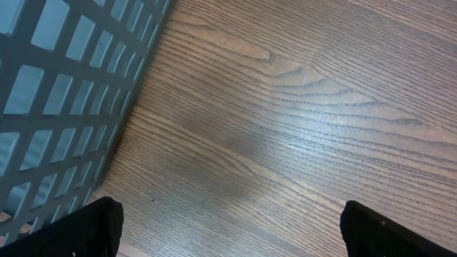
### Along the gripper's pointing direction, how far is the fingertip plane from the grey plastic basket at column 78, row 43?
7.6 cm.

### The grey plastic basket, relative to the gripper: left side or right side?
Left!

### I'd like to know the vertical offset, gripper frame, from my fingers' line to the grey plastic basket.
Should be 5.7 cm up.

